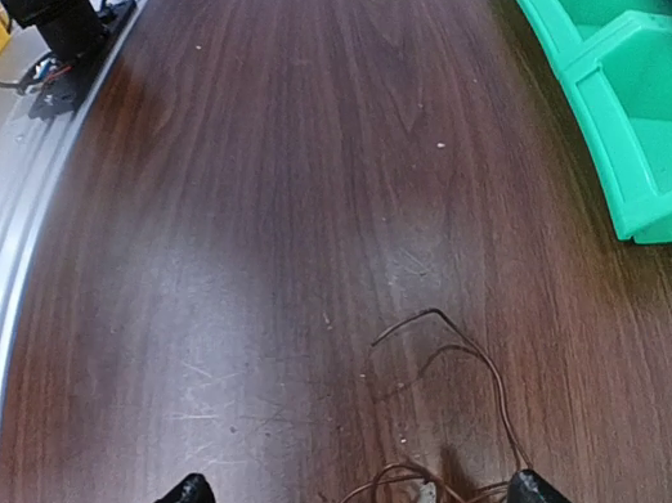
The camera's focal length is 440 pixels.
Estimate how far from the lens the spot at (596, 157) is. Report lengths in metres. roughly 0.206 m
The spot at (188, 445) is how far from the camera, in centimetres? roughly 18.8 cm
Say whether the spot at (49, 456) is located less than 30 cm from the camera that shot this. yes
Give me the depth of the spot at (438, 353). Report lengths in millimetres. roughly 195 mm
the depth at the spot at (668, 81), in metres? roughly 0.212 m
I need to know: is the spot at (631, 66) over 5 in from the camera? yes
